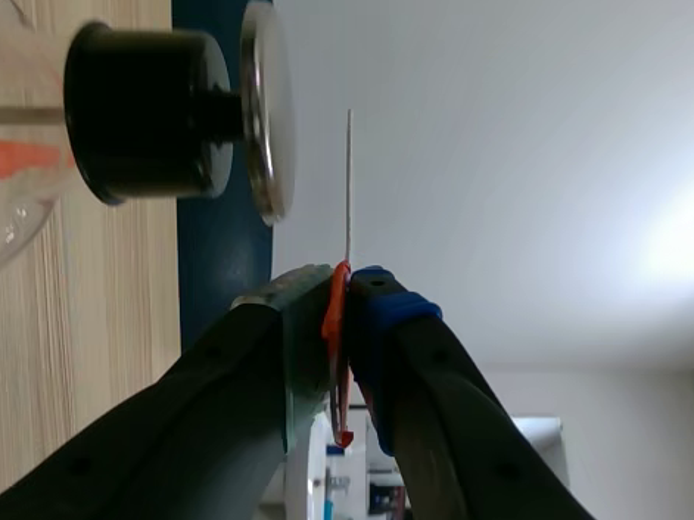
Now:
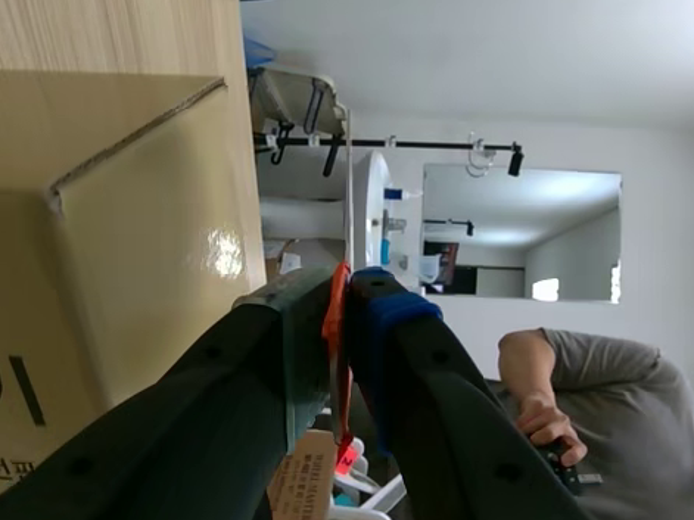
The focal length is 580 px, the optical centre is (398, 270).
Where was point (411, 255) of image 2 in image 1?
[356, 517]
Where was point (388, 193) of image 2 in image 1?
[330, 450]
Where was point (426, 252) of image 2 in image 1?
[372, 508]
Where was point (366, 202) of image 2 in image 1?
[307, 461]
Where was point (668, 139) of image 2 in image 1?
[598, 379]
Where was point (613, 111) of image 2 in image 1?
[543, 357]
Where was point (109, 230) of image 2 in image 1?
out of view
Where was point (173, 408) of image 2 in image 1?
on the gripper
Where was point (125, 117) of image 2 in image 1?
out of view
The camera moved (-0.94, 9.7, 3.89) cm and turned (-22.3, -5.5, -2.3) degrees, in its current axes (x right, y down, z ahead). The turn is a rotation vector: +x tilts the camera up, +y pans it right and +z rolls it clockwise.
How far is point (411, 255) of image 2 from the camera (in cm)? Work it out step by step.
Same point in image 1: (356, 517)
Lens distortion: small
Corrected for the turn = (356, 517) rotated by (22.3, 5.5, 2.3) degrees = (409, 277)
Shift in y = 277 - 255 = 22 px
Pixels from centre = 277 - 270 = 7 px
Depth = (focal length × move down - pixels from centre × move ahead) / shift = (580 × 9.7 - 7 × 3.89) / 22 = (5626 - 27.23) / 22 = 5598.77 / 22 = 254.5 cm
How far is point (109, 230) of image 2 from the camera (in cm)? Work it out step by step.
Same point in image 1: out of view, so can't triangulate
Estimated depth ≈ 12.3 cm
